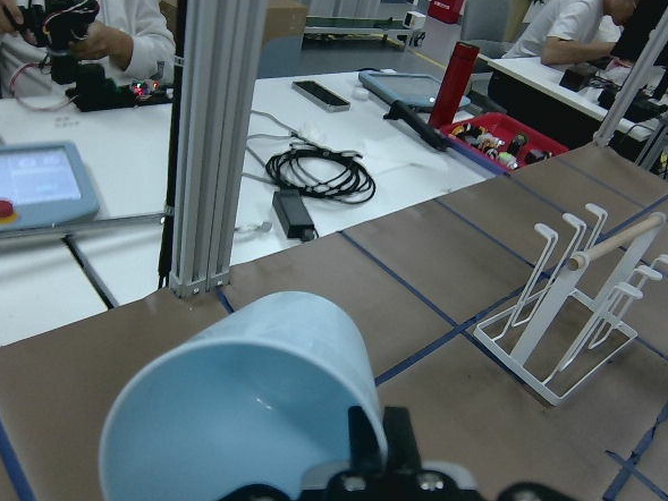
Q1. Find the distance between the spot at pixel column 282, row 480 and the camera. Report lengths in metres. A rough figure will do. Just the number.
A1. 0.18

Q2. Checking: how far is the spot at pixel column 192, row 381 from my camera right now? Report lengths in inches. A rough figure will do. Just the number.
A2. 7

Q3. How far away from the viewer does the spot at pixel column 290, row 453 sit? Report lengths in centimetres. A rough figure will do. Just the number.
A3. 19

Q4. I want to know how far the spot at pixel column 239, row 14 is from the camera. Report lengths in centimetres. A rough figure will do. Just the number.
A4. 44

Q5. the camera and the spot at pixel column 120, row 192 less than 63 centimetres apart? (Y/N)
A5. N

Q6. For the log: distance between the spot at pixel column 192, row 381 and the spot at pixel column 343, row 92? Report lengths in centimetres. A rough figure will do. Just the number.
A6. 137

